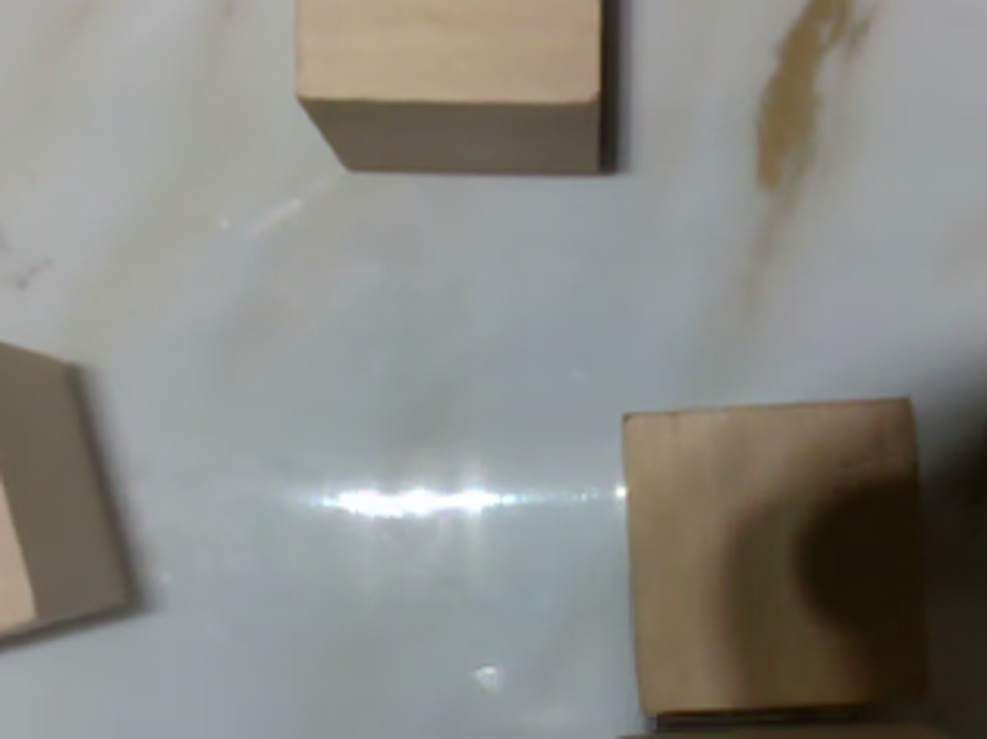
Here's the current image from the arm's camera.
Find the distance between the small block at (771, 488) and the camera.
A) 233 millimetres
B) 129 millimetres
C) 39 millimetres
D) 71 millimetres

A) 233 millimetres

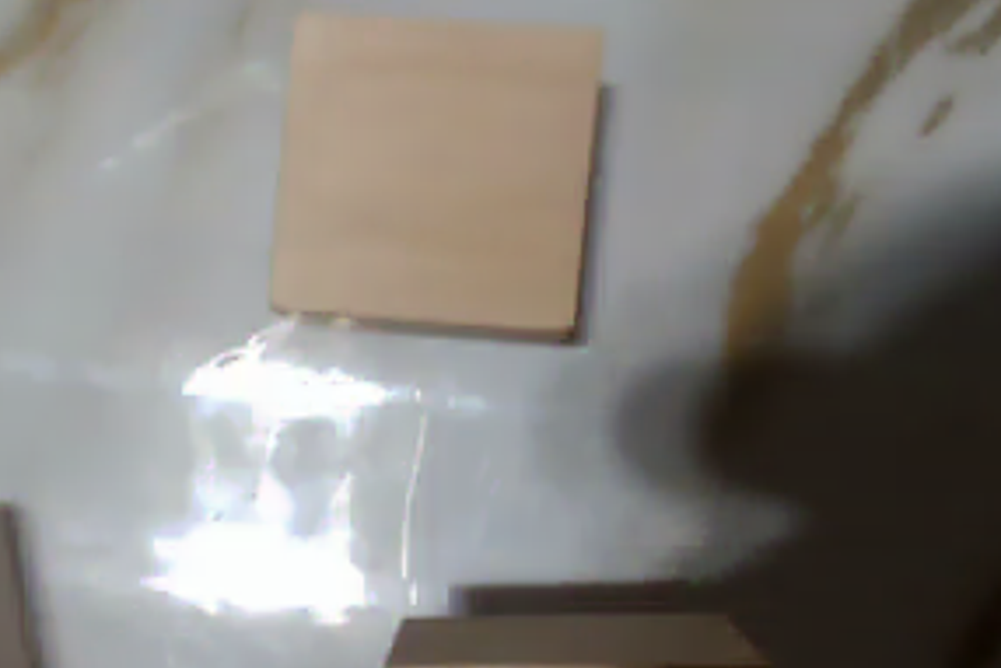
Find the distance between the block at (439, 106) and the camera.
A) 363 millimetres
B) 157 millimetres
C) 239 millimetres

C) 239 millimetres

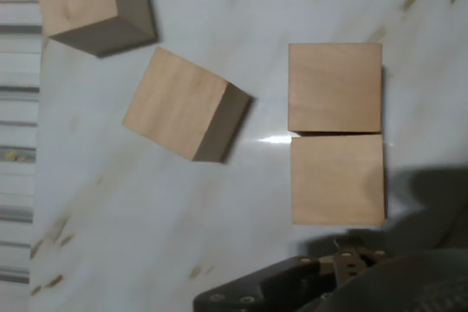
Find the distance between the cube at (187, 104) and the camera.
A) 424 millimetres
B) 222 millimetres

B) 222 millimetres

